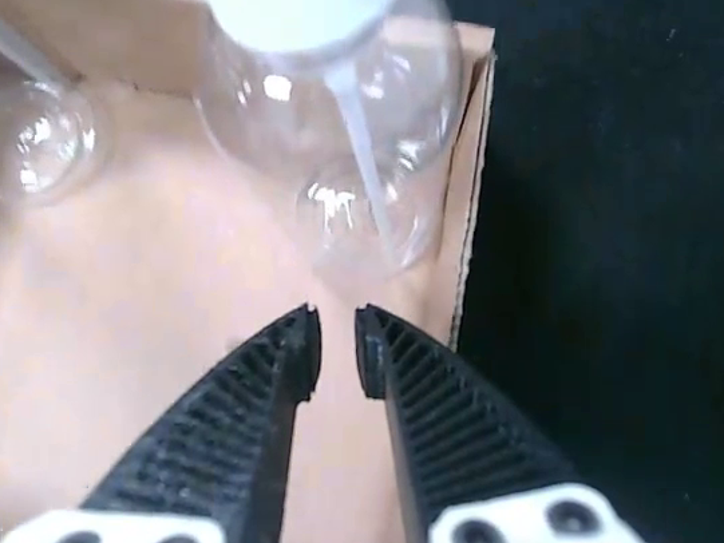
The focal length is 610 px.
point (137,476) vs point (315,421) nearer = Point (137,476).
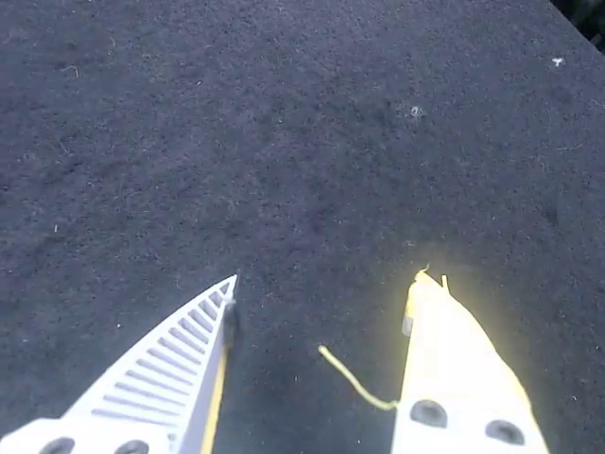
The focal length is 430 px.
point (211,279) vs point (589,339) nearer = Point (211,279).
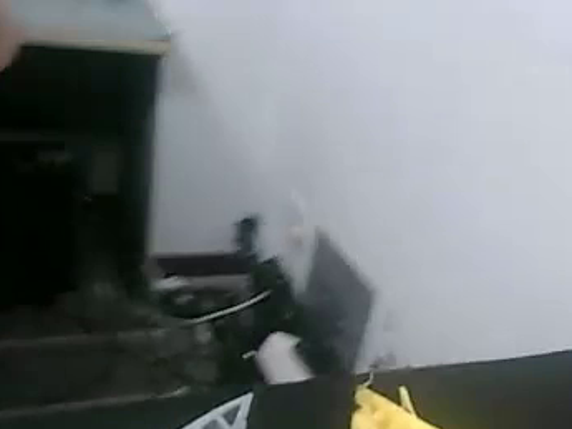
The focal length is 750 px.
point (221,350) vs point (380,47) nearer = Point (380,47).
